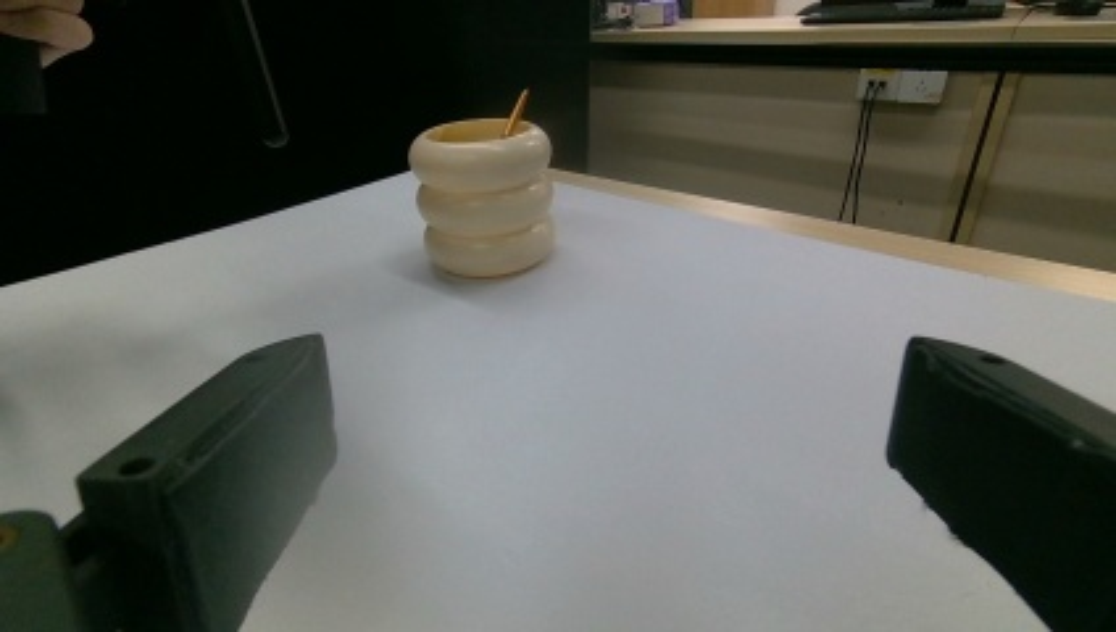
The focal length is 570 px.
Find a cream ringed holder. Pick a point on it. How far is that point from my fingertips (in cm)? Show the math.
Where the fingertips would meet: pixel (602, 349), depth ≈ 11.2 cm
Cream ringed holder: pixel (485, 198), depth ≈ 39.0 cm
Ahead = object depth - fingertip depth = 39.0 - 11.2 = 27.8 cm
Right of the fingertips ≈ -5.8 cm
Down from the fingertips ≈ -8.6 cm
Total distance = √(ahead² + right² + down²) = √(27.8² + (-5.8)² + (-8.6)²) = 29.7 cm
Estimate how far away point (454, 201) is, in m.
0.393
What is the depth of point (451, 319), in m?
0.371
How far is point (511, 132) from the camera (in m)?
0.435
